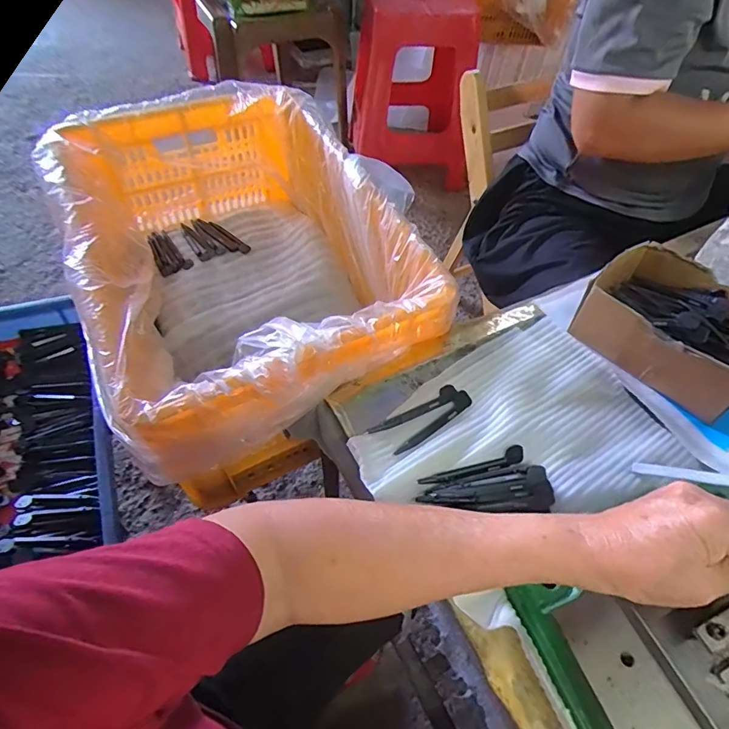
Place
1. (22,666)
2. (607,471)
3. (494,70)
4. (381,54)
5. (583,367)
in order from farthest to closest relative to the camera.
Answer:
(494,70) → (381,54) → (583,367) → (607,471) → (22,666)

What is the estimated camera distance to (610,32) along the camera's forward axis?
21.01 inches

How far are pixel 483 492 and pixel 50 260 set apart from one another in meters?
1.155

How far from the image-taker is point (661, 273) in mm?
507

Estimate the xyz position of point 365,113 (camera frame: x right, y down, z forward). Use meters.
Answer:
(0.002, -0.657, 1.233)

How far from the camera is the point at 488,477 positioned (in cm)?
39.6

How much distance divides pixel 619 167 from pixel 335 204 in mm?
437

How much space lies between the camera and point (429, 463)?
40.7 cm

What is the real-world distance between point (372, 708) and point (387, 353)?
587 mm

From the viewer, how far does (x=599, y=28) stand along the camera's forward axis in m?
0.539

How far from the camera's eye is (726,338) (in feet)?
1.508

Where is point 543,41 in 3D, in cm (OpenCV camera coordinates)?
(50.2, -90.8, 132.3)

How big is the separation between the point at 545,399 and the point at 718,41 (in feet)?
1.539

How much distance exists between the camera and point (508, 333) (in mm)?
506

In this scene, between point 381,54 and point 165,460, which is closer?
point 165,460

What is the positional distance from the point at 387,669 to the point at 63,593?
2.318 feet

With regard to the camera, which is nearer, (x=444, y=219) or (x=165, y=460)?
(x=165, y=460)

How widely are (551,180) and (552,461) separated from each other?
540 millimetres

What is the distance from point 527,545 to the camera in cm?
27.8

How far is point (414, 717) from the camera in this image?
2.390 feet

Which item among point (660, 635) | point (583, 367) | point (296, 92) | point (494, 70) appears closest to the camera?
point (660, 635)

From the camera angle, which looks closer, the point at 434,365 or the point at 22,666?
the point at 22,666

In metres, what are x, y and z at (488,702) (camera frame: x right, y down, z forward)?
(0.087, 0.238, 0.332)
